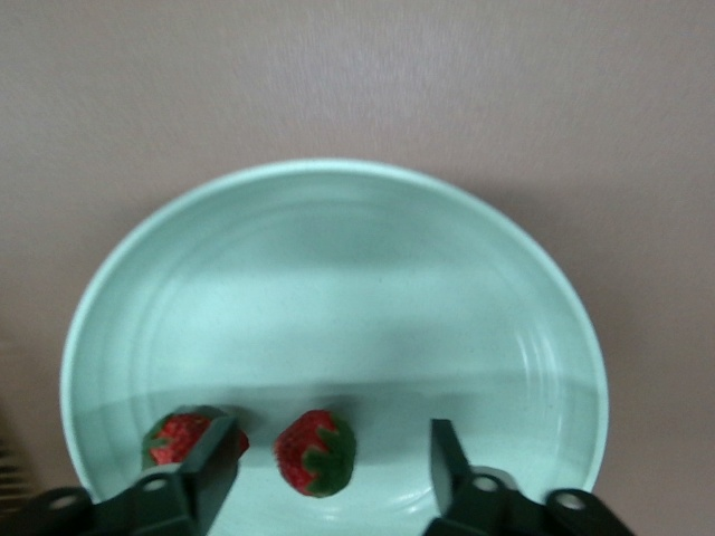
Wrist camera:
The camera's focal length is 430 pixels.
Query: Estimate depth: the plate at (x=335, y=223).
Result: Around 158 millimeters
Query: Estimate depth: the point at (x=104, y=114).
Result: Around 156 millimeters
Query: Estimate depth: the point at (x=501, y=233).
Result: Around 141 millimeters
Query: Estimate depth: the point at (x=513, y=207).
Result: Around 160 millimeters
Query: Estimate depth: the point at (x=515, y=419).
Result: Around 174 millimeters
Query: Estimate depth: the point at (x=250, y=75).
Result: Around 151 millimeters
